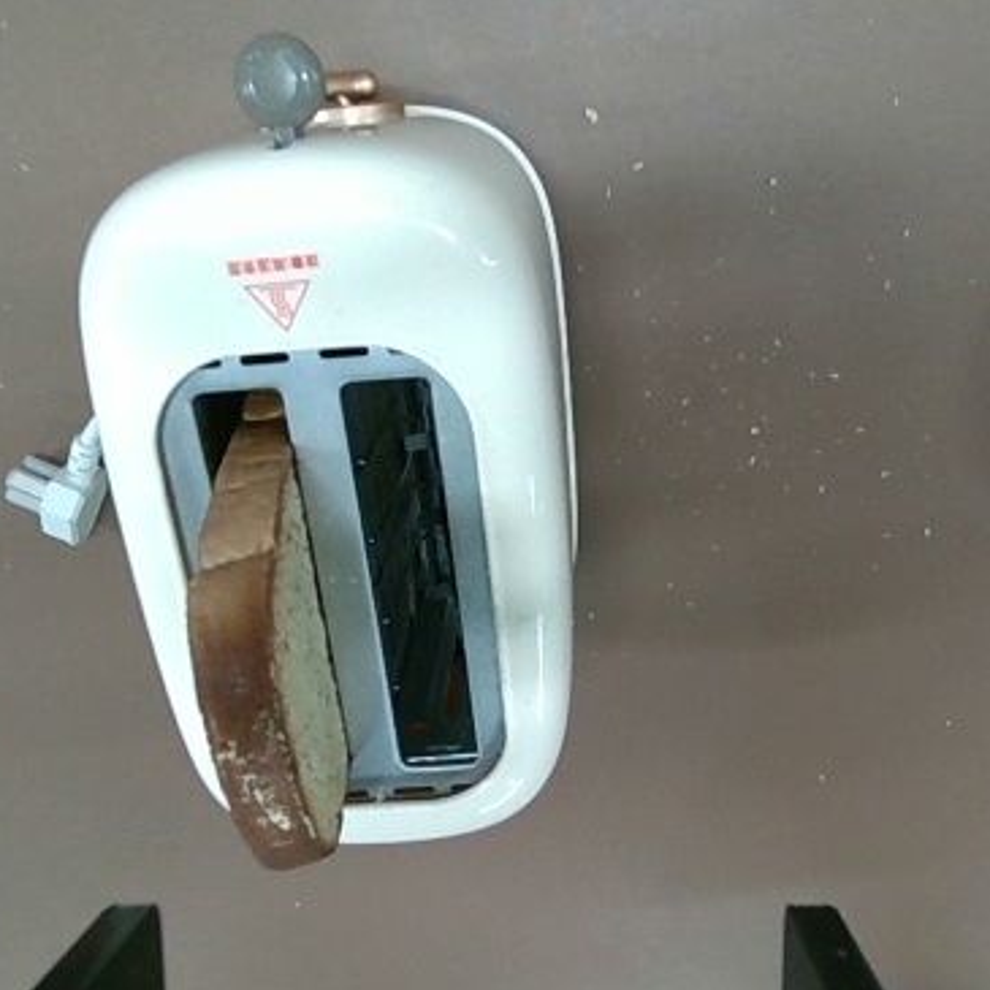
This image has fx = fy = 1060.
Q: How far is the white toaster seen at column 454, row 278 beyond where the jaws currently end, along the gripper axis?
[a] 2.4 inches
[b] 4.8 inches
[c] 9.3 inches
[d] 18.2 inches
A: b
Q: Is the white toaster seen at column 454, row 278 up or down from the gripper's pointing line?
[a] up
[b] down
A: a
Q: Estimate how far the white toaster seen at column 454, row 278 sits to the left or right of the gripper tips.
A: left: 0.5 inches
